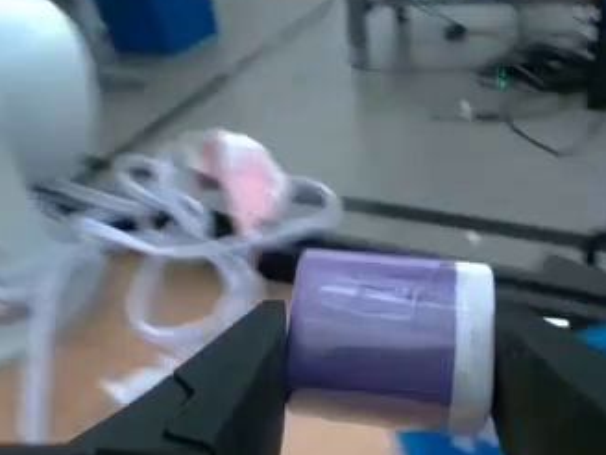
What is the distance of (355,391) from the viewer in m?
0.10

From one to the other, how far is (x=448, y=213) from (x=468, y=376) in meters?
1.64

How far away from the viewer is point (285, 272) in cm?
28.3

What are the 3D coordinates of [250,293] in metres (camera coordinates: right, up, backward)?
(-0.023, -0.029, -0.262)

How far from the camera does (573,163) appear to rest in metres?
1.79

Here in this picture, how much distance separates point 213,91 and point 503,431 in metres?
2.73

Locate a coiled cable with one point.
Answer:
[174, 246]

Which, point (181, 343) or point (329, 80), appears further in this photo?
point (329, 80)

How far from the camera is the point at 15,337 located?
0.880 feet

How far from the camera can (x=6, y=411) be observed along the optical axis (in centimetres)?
25.1

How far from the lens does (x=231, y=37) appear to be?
326.8cm

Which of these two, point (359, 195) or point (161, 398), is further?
point (359, 195)

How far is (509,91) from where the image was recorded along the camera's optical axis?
7.347 ft

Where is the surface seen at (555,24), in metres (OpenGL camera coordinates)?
(1.105, 0.885, -2.556)

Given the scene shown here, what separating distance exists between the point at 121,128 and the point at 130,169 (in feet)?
7.78

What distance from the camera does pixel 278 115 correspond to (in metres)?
2.39

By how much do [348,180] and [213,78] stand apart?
1.20 metres

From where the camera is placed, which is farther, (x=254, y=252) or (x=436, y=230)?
(x=436, y=230)
